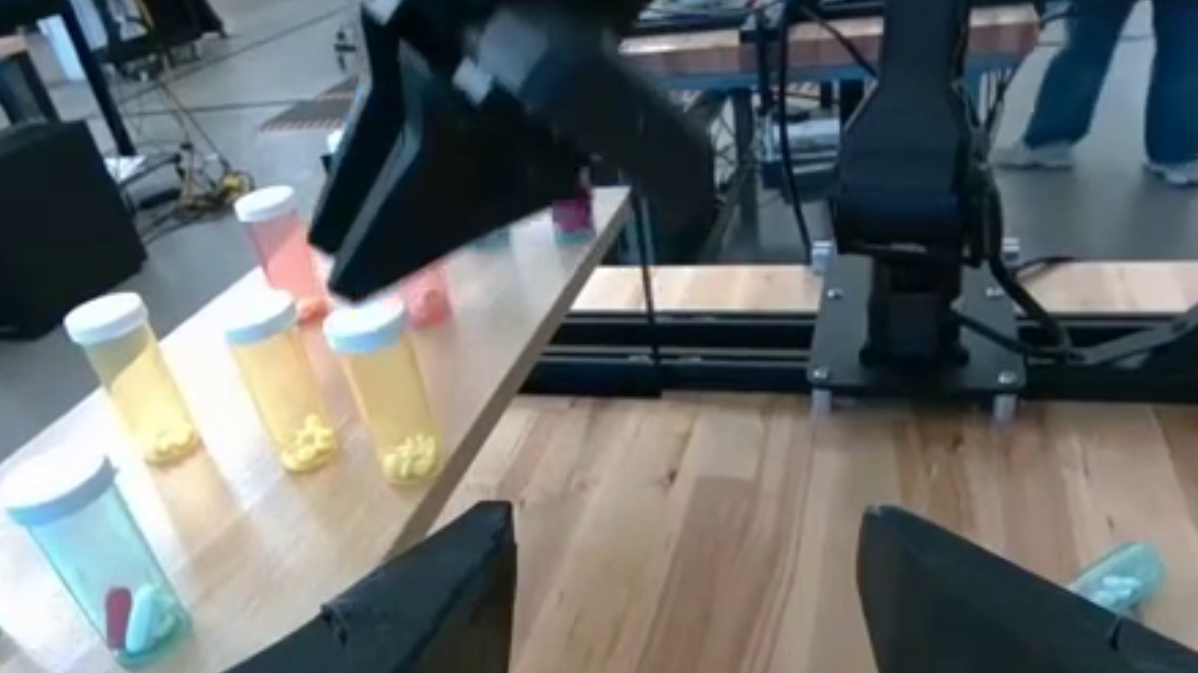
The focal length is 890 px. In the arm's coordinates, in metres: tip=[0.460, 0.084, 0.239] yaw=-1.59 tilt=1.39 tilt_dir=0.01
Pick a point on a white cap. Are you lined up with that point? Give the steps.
White cap: at (105, 318)
Going straight down, the gripper lands: below the image
Error right in the image ≈ -0.201 m
Error up in the image ≈ 0.192 m
Image right, in the arm's axes = (cos(yaw), sin(yaw)) = (cos(-1.59), sin(-1.59)) = (-0.019, -1.000)
Image up, in the arm's axes = (-sin(yaw), cos(yaw)) = (1.000, -0.019)
Move = error right × image right + error up × image up = -0.201 × (-0.019, -1.000) + 0.192 × (1.000, -0.019) = (0.196, 0.197) m
Goal = tip + move = (0.460, 0.084) + (0.196, 0.197) = (0.656, 0.281) m
Distance to move = √(0.196² + 0.197²) = 0.278 m
Lined up (within 0.02 m)? 0.278 ≥ 0.02, so no
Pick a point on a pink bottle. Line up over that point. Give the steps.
Pink bottle: at (269, 217)
Going straight down, the gripper lands: below the image
Error right in the image ≈ -0.177 m
Error up in the image ≈ 0.291 m
Image right, in the arm's axes = (cos(yaw), sin(yaw)) = (cos(-1.59), sin(-1.59)) = (-0.019, -1.000)
Image up, in the arm's axes = (-sin(yaw), cos(yaw)) = (1.000, -0.019)
Move = error right × image right + error up × image up = -0.177 × (-0.019, -1.000) + 0.291 × (1.000, -0.019) = (0.294, 0.171) m
Goal = tip + move = (0.460, 0.084) + (0.294, 0.171) = (0.754, 0.255) m
Distance to move = √(0.294² + 0.171²) = 0.340 m
Lined up already (within 0.02 m)? 0.340 ≥ 0.02, so no
